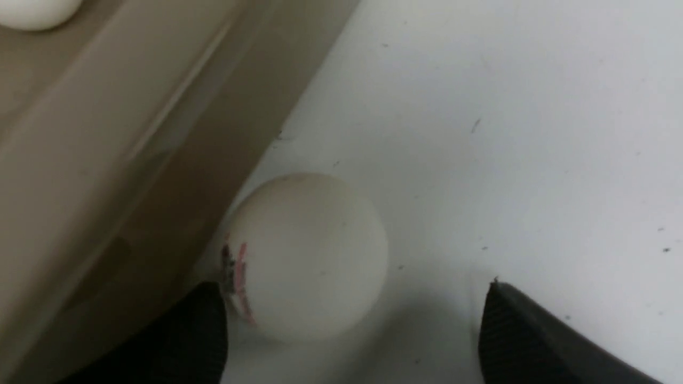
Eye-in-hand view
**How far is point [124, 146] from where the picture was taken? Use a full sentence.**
The estimated depth of point [124, 146] from the camera is 2.5 inches.

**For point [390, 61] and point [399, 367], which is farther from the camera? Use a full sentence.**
Of point [390, 61] and point [399, 367], the more distant from the viewpoint is point [390, 61].

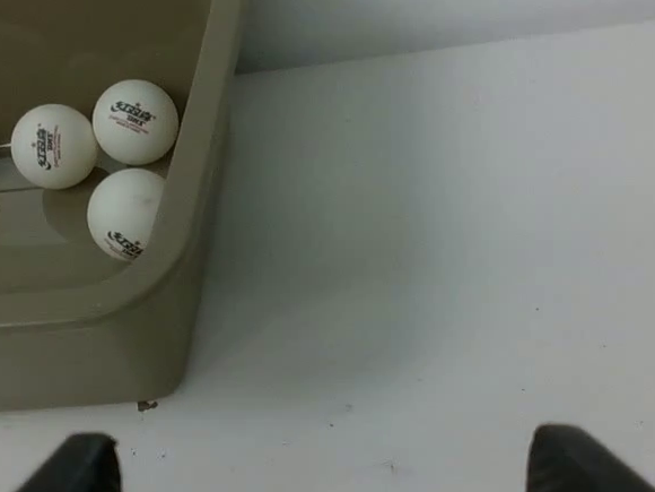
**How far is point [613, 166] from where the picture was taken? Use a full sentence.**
The estimated depth of point [613, 166] from the camera is 17.4 inches.

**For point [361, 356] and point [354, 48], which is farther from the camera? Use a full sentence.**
Of point [361, 356] and point [354, 48], the more distant from the viewpoint is point [354, 48].

